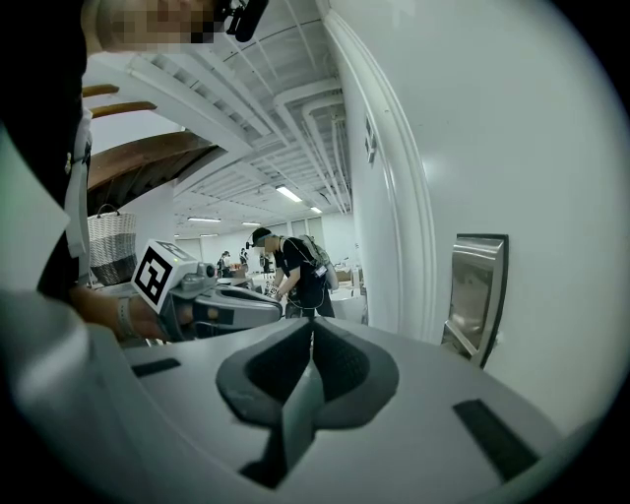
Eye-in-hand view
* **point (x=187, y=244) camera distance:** 416 cm
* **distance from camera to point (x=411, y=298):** 26 cm
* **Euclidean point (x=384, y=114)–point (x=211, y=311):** 44 cm
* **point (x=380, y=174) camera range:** 45 cm
